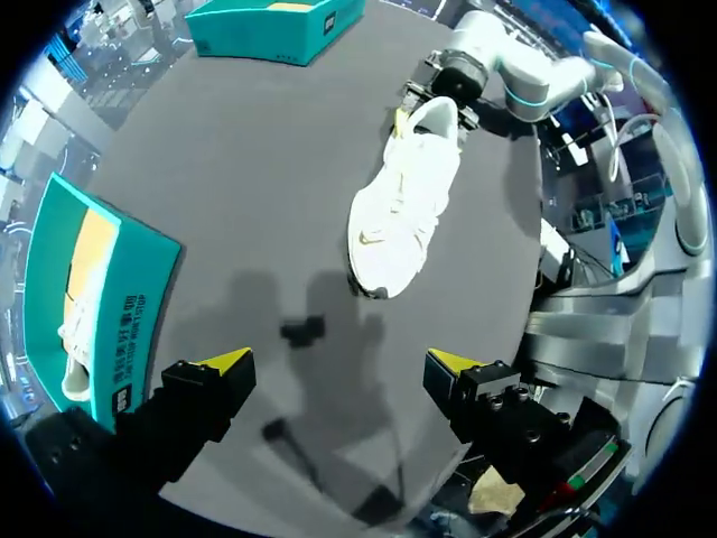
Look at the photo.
Input: Distance of the surface at x=453, y=196 from the lens, in millimeters?
Output: 364
Input: Q: distance between the surface at x=328, y=281 and the surface at x=530, y=231, in millimeters?
Output: 432
Input: Estimate how far the surface at x=163, y=308 lies from the surface at x=453, y=196 in the physical scene. Answer in millimeters.
Output: 499
Input: how far is the surface at x=476, y=379 from the surface at x=464, y=135 in real life
Answer in millimeters.
Output: 373
Input: How far is the surface at x=445, y=364 from me, looking through this camera, in millimeters?
Output: 84
Input: Say which is nearer to the lens: the surface at x=464, y=135 or the surface at x=530, y=231.
Output: surface at x=464, y=135
